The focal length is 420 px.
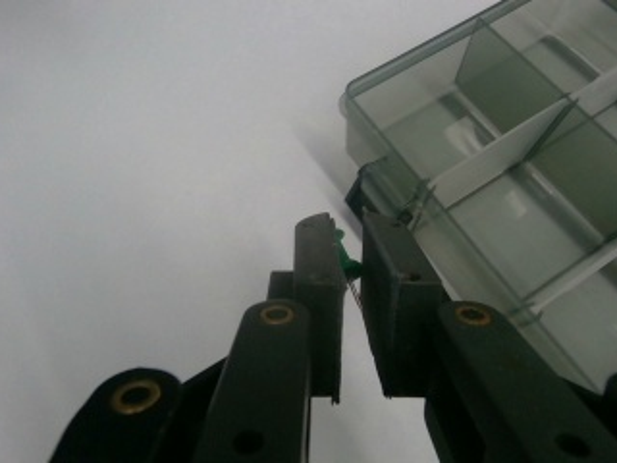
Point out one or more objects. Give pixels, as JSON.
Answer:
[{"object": "small green pin", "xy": [344, 261]}]

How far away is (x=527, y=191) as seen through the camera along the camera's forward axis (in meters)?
0.176

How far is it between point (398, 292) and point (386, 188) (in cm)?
7.9

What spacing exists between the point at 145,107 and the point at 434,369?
0.609ft

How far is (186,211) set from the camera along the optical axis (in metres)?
0.182

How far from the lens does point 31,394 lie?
0.516 feet

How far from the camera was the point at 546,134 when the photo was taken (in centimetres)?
16.1

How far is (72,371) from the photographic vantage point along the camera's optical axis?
0.160m

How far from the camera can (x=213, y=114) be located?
7.88 inches

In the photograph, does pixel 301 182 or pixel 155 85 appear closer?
pixel 301 182

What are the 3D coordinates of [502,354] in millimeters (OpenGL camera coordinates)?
(28, -18, -61)

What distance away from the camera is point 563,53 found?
203 mm

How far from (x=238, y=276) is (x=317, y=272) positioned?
9.5 centimetres

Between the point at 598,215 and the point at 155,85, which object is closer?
the point at 598,215

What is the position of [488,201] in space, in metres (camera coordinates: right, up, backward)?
(0.076, 0.013, -0.176)

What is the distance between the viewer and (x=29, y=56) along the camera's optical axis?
21.9 cm

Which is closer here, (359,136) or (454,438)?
(454,438)

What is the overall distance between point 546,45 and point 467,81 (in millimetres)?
55
